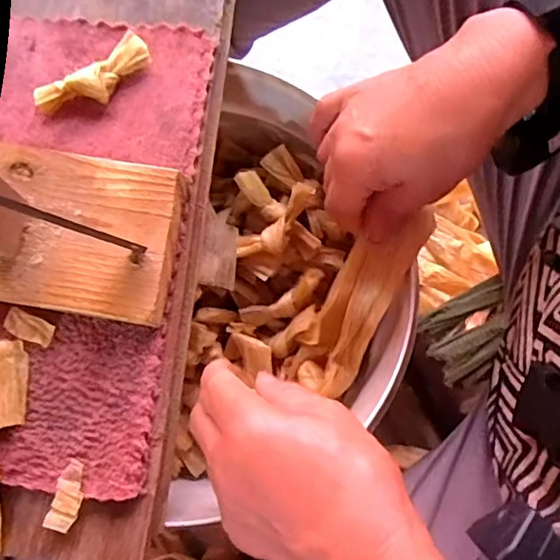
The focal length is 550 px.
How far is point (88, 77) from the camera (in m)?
0.328
